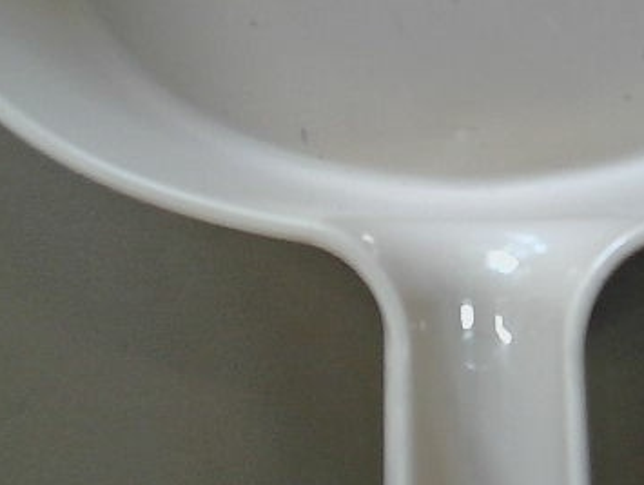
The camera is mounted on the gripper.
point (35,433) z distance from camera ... 22 cm
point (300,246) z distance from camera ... 21 cm
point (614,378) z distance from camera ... 20 cm
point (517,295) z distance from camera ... 15 cm
